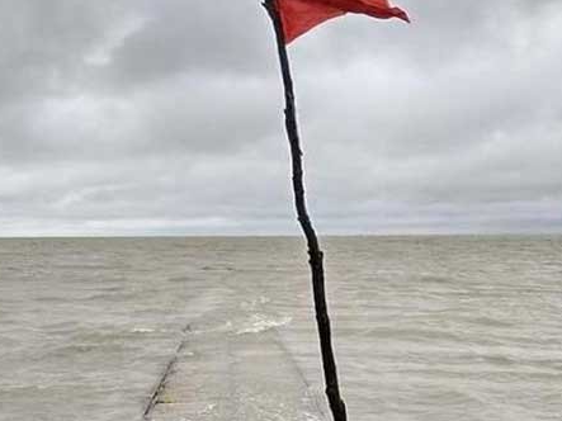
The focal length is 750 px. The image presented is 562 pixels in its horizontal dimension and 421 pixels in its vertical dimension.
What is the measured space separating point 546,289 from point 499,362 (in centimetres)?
2024

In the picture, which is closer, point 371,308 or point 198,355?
point 198,355

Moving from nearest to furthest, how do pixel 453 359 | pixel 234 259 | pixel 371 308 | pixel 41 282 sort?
pixel 453 359 < pixel 371 308 < pixel 41 282 < pixel 234 259

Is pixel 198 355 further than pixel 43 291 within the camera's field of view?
No

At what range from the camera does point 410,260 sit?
70.5 meters

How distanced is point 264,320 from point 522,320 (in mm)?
6721

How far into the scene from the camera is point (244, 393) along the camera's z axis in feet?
32.5

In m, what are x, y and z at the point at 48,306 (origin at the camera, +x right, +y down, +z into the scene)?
(-7.35, 3.04, 23.40)

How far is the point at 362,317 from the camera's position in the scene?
1978 centimetres

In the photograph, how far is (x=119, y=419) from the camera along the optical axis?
342 inches

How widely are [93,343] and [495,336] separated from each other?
853 cm

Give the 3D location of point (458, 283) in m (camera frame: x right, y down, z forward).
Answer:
(8.50, 3.50, 36.11)

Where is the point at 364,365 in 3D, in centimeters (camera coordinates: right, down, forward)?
(139, 258, 1242)

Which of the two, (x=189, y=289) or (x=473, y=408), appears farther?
(x=189, y=289)

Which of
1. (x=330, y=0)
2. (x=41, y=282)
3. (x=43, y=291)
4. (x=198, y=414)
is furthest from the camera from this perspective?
(x=41, y=282)

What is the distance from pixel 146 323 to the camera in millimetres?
18803

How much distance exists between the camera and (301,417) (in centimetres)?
852

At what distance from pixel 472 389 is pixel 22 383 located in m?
6.51

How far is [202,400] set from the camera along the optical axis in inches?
376

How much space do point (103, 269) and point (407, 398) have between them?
4324cm

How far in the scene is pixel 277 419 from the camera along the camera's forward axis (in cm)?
843

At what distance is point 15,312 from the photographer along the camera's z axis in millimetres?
21388

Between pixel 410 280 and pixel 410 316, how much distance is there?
59.2 feet
